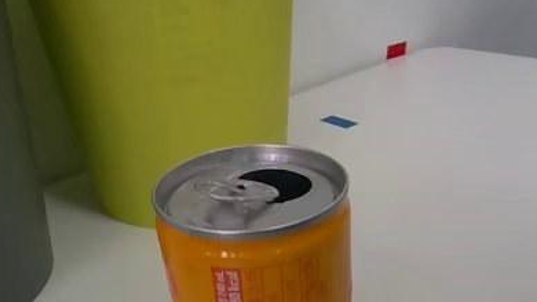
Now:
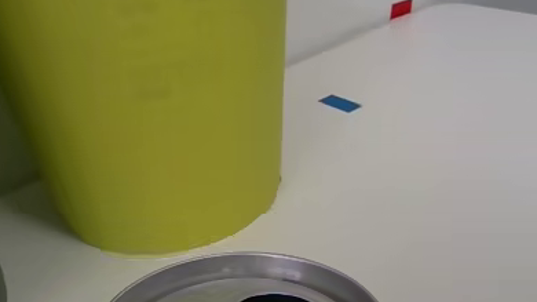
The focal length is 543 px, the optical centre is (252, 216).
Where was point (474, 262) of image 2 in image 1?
[446, 233]
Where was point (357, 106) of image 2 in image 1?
[354, 124]
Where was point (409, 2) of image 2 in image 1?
[404, 44]
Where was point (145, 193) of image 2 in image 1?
hidden
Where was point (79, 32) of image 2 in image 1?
[129, 34]
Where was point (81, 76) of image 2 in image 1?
[129, 70]
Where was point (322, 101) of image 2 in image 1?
[323, 120]
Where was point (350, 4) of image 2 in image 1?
[350, 44]
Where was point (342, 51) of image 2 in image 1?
[343, 83]
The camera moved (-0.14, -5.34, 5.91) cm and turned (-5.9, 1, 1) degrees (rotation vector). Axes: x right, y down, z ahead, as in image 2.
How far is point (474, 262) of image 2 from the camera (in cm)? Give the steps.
In image 1: (446, 233)
Lens distortion: small
Without the rotation = (446, 233) rotated by (5.9, -1, -1) degrees = (436, 174)
Parallax in y = 174 - 262 = -88 px
Pixels from centre = 174 - 216 = -42 px
Depth = (focal length × move down - pixels from centre × move ahead) / parallax = (543 × (-5.34) - (-42) × 5.91) / (-88) = (-2899.62 - (-248.22)) / (-88) = -2651.4 / (-88) = 30.1 cm
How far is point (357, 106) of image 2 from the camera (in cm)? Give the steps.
In image 1: (354, 124)
Lens distortion: small
Without the rotation = (354, 124) rotated by (5.9, -1, -1) degrees = (344, 64)
Parallax in y = 64 - 106 = -42 px
Pixels from centre = 64 - 216 = -152 px
Depth = (focal length × move down - pixels from centre × move ahead) / parallax = (543 × (-5.34) - (-152) × 5.91) / (-42) = (-2899.62 - (-898.32)) / (-42) = -2001.3 / (-42) = 47.6 cm
